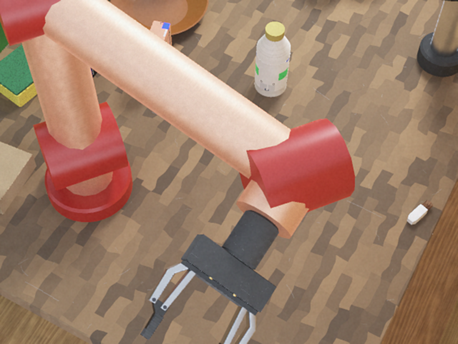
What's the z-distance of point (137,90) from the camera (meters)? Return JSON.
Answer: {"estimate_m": 0.97}
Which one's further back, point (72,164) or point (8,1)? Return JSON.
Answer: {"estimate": "point (72,164)"}
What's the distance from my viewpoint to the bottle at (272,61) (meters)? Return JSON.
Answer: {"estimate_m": 1.32}
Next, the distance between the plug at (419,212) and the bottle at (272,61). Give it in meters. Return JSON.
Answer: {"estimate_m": 0.33}
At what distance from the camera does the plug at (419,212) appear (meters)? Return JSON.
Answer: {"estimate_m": 1.26}
